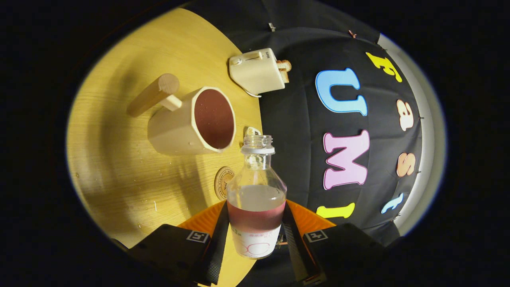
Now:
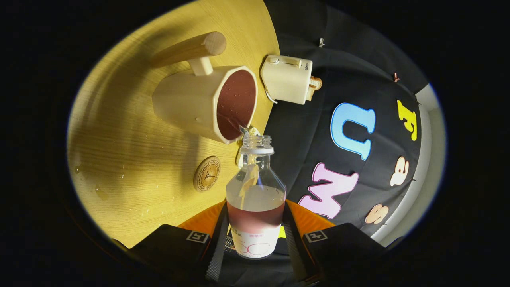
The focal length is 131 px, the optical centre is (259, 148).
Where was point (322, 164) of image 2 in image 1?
[328, 134]
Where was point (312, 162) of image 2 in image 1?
[319, 135]
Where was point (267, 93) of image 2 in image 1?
[246, 91]
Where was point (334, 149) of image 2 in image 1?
[332, 116]
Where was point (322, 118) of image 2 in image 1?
[308, 92]
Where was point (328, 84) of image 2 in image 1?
[298, 61]
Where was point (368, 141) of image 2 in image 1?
[360, 97]
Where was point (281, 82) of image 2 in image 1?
[253, 77]
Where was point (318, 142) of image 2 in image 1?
[315, 115]
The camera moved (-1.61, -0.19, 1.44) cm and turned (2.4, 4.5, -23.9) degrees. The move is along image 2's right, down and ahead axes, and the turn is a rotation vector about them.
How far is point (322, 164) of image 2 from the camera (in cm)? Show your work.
In image 1: (328, 134)
Lens distortion: too large to triangulate
Estimated depth ≈ 61.2 cm
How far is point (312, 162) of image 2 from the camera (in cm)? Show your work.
In image 1: (319, 135)
Lens distortion: too large to triangulate
Estimated depth ≈ 62.2 cm
